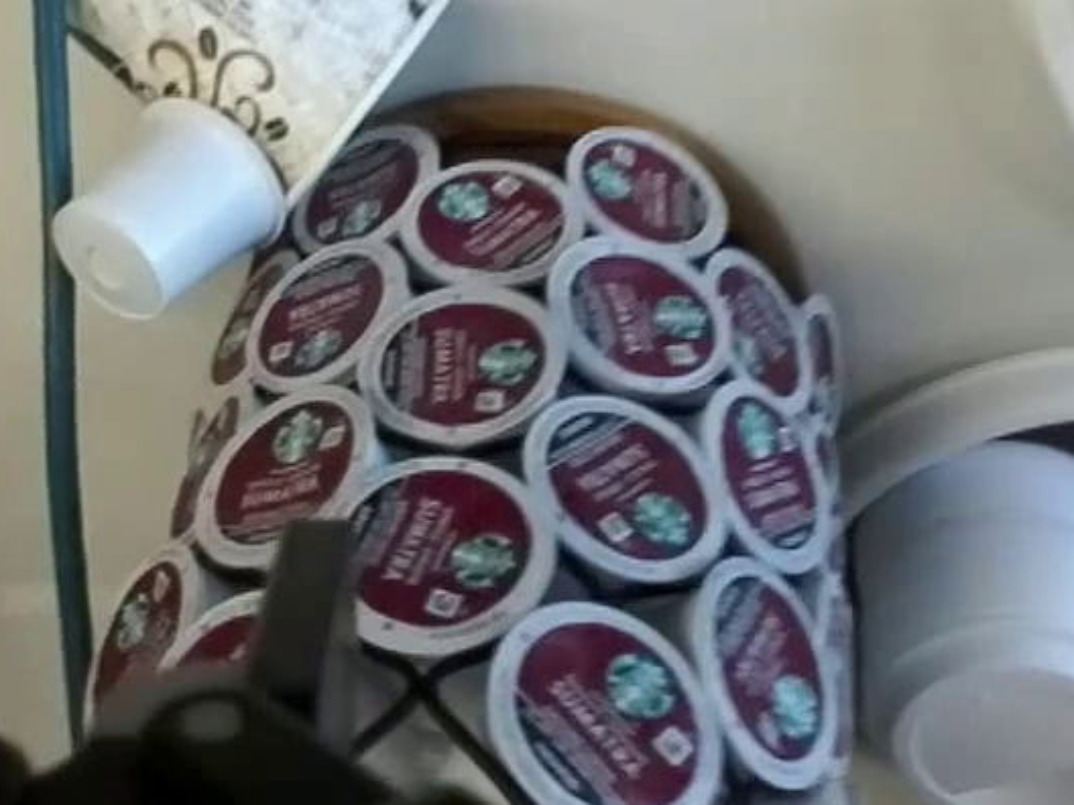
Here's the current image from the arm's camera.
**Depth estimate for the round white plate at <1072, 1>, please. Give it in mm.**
Around 423 mm.

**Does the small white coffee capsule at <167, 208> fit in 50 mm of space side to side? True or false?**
True

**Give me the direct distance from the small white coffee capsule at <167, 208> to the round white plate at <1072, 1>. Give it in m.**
Roughly 0.260 m in a straight line.

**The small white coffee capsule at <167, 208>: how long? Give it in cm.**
It measures roughly 5.8 cm.

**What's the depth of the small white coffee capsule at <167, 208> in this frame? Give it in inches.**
Roughly 15.1 in from the viewpoint.

